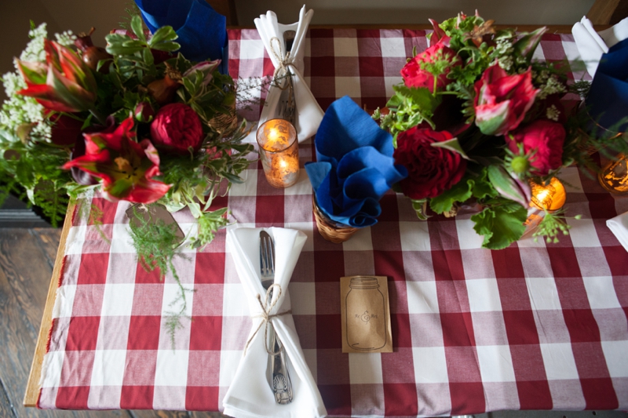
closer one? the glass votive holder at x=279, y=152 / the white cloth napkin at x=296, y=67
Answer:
The glass votive holder.
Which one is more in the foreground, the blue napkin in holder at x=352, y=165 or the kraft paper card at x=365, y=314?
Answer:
The blue napkin in holder.
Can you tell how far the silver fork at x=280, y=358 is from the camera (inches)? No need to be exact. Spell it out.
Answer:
Nineteen inches.
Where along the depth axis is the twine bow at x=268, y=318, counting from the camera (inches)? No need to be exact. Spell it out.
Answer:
Nineteen inches.
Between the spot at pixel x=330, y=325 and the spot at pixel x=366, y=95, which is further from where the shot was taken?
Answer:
The spot at pixel x=366, y=95.
